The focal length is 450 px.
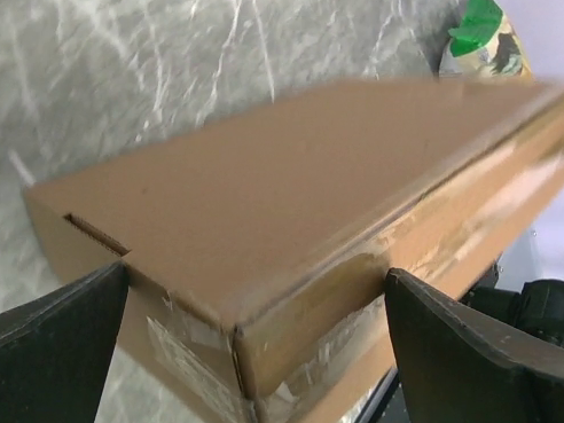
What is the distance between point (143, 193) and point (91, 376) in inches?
3.76

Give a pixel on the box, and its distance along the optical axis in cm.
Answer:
(286, 185), 18.1 cm

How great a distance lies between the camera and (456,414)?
0.090 meters

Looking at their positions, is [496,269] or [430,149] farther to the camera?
[496,269]

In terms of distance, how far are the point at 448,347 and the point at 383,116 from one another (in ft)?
0.563

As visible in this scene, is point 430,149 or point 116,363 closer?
point 430,149

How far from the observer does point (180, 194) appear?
7.43 inches

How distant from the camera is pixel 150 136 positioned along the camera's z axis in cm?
29.5

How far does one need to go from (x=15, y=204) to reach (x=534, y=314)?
0.556 meters

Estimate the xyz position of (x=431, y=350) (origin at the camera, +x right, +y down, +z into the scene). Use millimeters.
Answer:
(35, 32, 103)

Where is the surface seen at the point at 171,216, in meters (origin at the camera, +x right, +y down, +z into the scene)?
(-0.042, 0.002, 0.171)

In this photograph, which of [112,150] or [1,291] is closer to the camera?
[1,291]

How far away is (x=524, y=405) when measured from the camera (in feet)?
0.216

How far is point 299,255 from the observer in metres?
0.134

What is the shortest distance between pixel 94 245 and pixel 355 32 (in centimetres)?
36.3

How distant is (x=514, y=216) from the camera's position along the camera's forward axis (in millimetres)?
228

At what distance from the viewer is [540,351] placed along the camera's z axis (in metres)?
0.080

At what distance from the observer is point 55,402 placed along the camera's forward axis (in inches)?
3.87
